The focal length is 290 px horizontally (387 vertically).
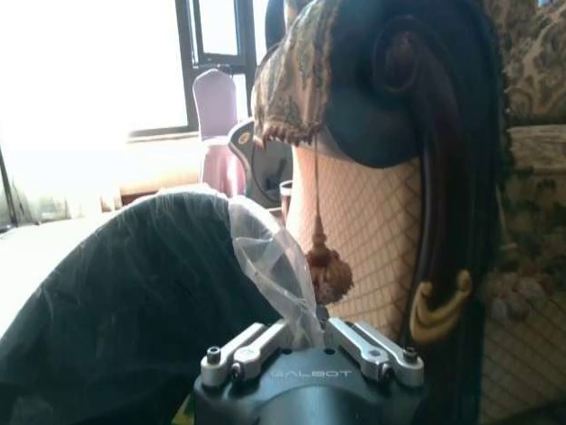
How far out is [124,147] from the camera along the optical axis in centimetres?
278.0

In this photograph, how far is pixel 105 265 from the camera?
0.20 meters

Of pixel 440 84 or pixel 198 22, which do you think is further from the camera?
pixel 198 22

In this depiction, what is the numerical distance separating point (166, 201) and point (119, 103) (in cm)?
312.7

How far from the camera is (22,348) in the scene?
0.582ft

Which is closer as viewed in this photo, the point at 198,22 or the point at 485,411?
the point at 485,411

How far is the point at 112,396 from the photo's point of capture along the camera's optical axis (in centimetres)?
19.0

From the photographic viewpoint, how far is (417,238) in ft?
1.58

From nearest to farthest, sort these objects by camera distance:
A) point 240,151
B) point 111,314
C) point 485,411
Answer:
point 111,314
point 485,411
point 240,151

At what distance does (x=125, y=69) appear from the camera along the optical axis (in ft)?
9.16

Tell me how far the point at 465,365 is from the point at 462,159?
287 millimetres

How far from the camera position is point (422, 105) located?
0.43 metres

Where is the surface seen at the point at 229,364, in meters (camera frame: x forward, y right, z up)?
(0.139, -0.026, -0.055)

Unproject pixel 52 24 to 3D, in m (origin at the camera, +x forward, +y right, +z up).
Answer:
(2.430, -1.889, 1.154)

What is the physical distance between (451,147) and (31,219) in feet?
10.85

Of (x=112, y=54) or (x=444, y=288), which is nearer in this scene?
(x=444, y=288)

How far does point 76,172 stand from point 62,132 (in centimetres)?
27.1

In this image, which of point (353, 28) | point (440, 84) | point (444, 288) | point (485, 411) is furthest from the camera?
point (485, 411)

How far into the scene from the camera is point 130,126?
2.90 m

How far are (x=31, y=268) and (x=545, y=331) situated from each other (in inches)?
87.79

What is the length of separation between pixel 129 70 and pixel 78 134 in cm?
64.0

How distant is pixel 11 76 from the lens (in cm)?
244.9

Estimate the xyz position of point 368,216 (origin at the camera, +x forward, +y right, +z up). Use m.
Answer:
(0.603, 0.177, -0.007)
